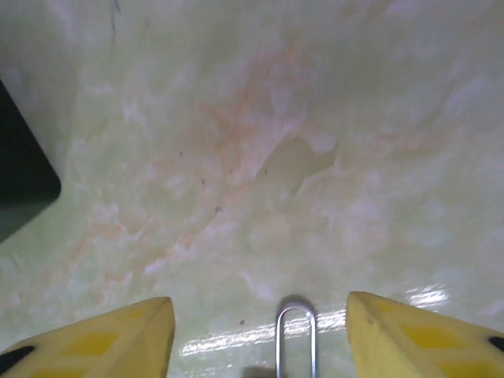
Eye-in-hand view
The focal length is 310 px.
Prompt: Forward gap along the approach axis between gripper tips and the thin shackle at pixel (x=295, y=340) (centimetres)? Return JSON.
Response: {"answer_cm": 5.9}

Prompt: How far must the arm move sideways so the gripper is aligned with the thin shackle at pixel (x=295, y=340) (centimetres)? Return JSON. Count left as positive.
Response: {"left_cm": -2.3}

